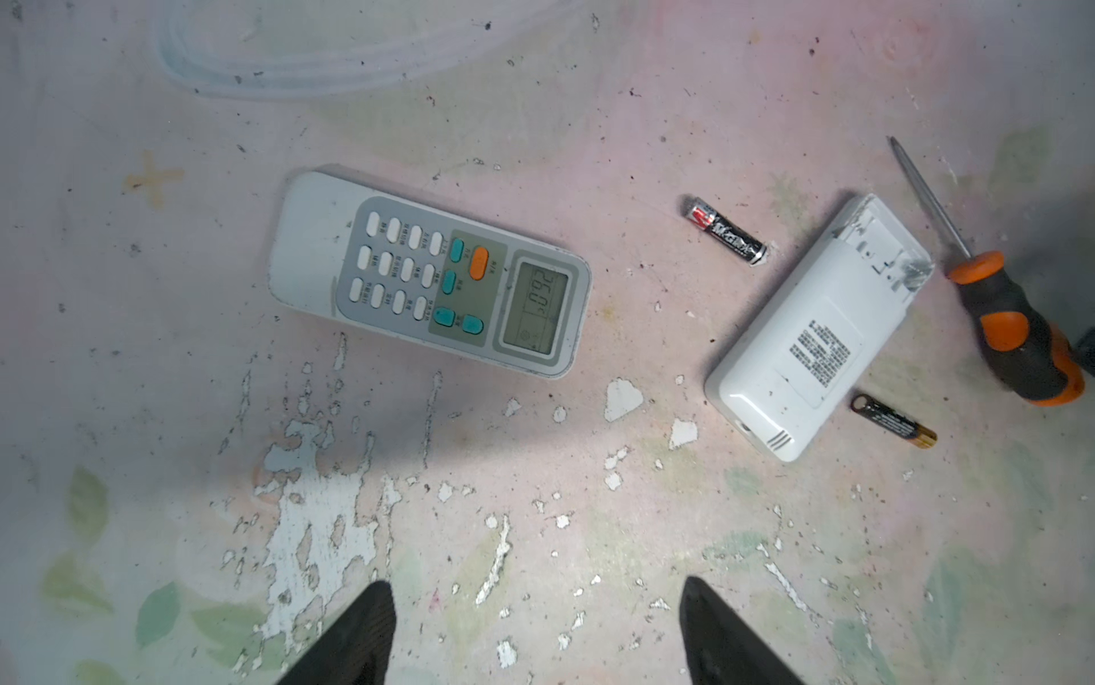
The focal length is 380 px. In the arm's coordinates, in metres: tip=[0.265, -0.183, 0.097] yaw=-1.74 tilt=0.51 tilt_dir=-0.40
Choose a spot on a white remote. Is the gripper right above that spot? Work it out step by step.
White remote: at (817, 331)
Going straight down, the gripper lands at: (504, 493)
Gap right in the picture ≈ 0.147 m
Gap up in the picture ≈ 0.072 m
Picture right, in the arm's axes = (cos(yaw), sin(yaw)) = (cos(-1.74), sin(-1.74)) = (-0.168, -0.986)
Picture up, in the arm's axes = (-sin(yaw), cos(yaw)) = (0.986, -0.168)
Move = gap right * picture right + gap up * picture up = 0.147 * (-0.168, -0.986) + 0.072 * (0.986, -0.168) = (0.046, -0.157) m
New position = tip + move = (0.265, -0.183) + (0.046, -0.157) = (0.311, -0.340) m
Distance to move = sqrt(0.046^2 + (-0.157)^2) = 0.164 m
Lined up (within 0.02 m)? 0.164 >= 0.02, so no
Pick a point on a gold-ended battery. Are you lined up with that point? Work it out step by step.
Gold-ended battery: at (893, 421)
Going straight down, the gripper lands at: (504, 493)
Gap right in the picture ≈ 0.197 m
Gap up in the picture ≈ 0.032 m
Picture right, in the arm's axes = (cos(yaw), sin(yaw)) = (cos(-1.74), sin(-1.74)) = (-0.168, -0.986)
Picture up, in the arm's axes = (-sin(yaw), cos(yaw)) = (0.986, -0.168)
Move = gap right * picture right + gap up * picture up = 0.197 * (-0.168, -0.986) + 0.032 * (0.986, -0.168) = (-0.002, -0.200) m
New position = tip + move = (0.265, -0.183) + (-0.002, -0.200) = (0.263, -0.383) m
Distance to move = sqrt((-0.002)^2 + (-0.200)^2) = 0.200 m
Lined up (within 0.02 m)? 0.200 >= 0.02, so no
